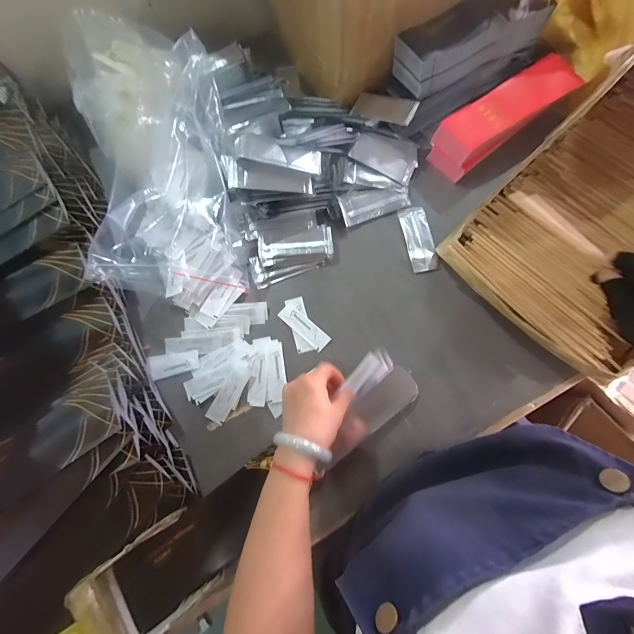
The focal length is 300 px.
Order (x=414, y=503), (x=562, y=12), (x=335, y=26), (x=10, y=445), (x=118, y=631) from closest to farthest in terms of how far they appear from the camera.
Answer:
(x=414, y=503), (x=118, y=631), (x=10, y=445), (x=335, y=26), (x=562, y=12)

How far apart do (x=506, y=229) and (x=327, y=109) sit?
0.377m

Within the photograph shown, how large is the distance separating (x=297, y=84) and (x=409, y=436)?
0.737 m

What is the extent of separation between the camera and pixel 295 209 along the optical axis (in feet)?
1.676

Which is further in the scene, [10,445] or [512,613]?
[10,445]

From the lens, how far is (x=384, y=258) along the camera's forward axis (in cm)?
52.0

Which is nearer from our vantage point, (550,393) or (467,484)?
(467,484)

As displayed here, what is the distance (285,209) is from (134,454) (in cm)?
41.5

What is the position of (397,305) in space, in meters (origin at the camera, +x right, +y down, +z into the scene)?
(0.137, -0.019, 0.508)

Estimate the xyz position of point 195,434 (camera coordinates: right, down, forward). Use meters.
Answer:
(-0.182, 0.176, 0.448)

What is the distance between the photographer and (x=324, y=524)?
43.5 cm

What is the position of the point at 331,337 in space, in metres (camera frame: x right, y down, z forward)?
(0.023, 0.034, 0.485)

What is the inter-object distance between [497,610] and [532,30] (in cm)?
80.8

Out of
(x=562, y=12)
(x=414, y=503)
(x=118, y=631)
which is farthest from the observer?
(x=562, y=12)

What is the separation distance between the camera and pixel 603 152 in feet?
1.556

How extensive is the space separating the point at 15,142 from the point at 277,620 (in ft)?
2.333

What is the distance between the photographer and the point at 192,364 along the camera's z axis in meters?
0.478

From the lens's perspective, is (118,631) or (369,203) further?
(369,203)

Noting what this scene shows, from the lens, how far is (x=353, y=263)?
1.711ft

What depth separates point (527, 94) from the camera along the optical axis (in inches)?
21.18

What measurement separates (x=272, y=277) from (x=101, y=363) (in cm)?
28.2

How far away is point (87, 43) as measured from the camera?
516mm

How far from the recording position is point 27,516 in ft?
1.239
